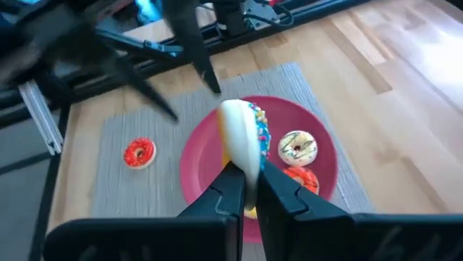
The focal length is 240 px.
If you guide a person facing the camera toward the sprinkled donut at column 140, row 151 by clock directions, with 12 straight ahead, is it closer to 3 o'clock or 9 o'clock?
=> 3 o'clock
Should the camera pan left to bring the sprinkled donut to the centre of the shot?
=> yes
